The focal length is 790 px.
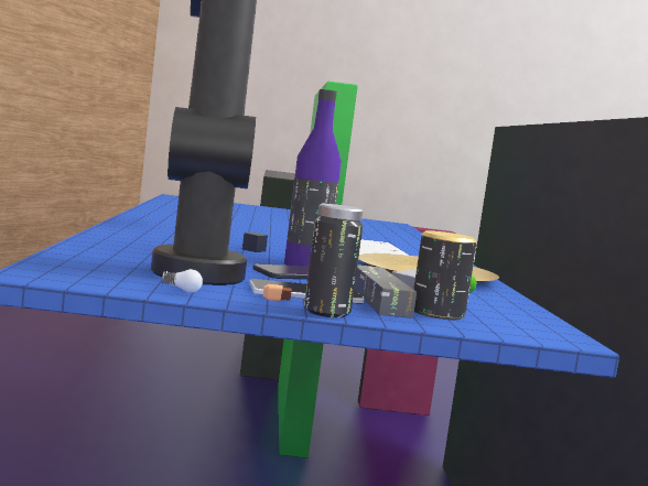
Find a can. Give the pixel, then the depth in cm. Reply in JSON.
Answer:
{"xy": [444, 274], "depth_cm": 104.8}

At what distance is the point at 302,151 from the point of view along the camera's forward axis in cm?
132.6

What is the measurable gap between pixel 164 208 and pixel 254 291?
1013mm

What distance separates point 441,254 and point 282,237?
726mm

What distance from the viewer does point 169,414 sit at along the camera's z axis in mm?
2748

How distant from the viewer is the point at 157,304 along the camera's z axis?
94.4cm

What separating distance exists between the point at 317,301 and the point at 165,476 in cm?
149.2

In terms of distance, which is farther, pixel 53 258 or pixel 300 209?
pixel 300 209

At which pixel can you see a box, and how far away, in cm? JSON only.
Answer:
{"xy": [385, 292], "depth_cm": 102.7}

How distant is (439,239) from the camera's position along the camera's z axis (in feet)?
3.433

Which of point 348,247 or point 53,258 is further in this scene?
point 53,258

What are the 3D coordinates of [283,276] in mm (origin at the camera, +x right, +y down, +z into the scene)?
(-62, 50, 1204)

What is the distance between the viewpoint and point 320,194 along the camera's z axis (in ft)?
4.313

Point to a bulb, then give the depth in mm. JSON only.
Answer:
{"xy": [184, 280], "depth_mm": 996}

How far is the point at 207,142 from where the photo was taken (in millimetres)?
1064

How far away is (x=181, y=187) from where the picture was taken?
1.103m

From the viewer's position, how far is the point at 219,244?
110.6cm

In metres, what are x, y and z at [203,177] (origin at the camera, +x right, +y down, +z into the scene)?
(-0.167, -0.090, 1.081)

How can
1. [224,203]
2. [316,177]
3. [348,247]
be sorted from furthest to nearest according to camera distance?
[316,177] → [224,203] → [348,247]

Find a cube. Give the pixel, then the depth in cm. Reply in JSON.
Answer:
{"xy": [255, 241], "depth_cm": 144.5}

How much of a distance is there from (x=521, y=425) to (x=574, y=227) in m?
0.515
